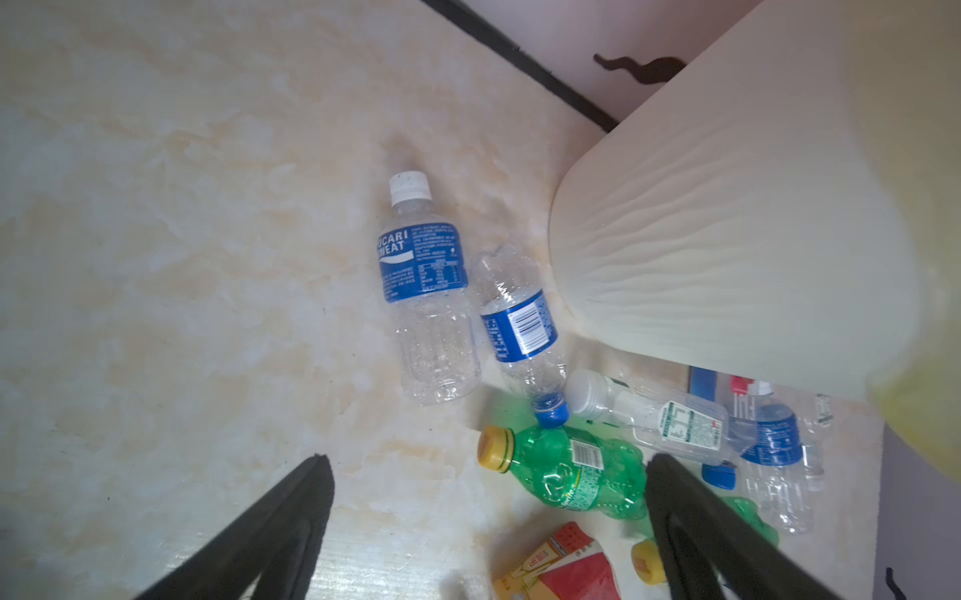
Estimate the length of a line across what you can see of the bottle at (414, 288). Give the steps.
Actual size ≈ 6.1 cm
Opposite edges: (384, 293), (467, 280)
Size in pixels = sqrt((467 - 384)^2 + (293 - 280)^2) = 84 px
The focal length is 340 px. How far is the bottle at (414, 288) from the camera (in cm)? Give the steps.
Depth = focal length * actual size / size in pixels = 340 * 6.1 / 84 = 24.7 cm
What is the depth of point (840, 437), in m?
0.502
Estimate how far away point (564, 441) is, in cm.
27.6
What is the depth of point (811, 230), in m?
0.140
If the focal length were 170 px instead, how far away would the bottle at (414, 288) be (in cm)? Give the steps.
Depth = focal length * actual size / size in pixels = 170 * 6.1 / 84 = 12.3 cm
